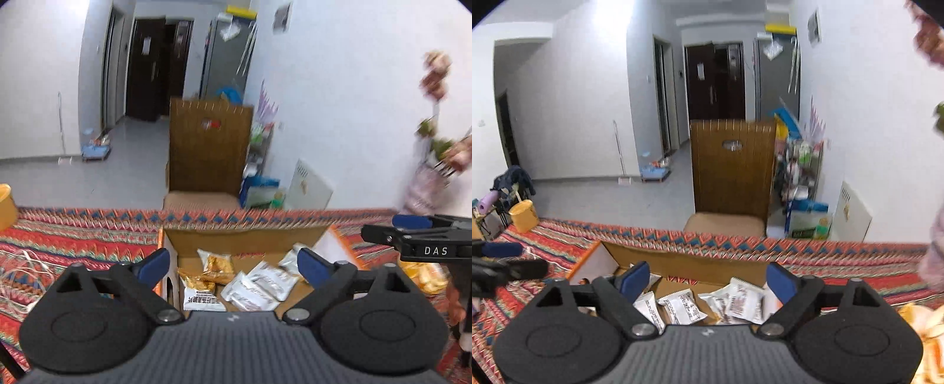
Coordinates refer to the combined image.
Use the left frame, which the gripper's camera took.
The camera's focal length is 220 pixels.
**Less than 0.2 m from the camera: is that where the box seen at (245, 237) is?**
No

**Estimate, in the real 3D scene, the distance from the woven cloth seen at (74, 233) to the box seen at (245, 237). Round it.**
~0.4 m

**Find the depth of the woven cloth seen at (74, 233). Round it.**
~0.4 m

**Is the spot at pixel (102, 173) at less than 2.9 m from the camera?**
Yes

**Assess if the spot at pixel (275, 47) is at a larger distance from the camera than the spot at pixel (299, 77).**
Yes

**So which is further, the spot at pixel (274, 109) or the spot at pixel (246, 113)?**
The spot at pixel (274, 109)

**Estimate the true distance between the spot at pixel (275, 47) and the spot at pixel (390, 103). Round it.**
~1.5 m

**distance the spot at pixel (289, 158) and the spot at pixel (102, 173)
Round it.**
~1.9 m

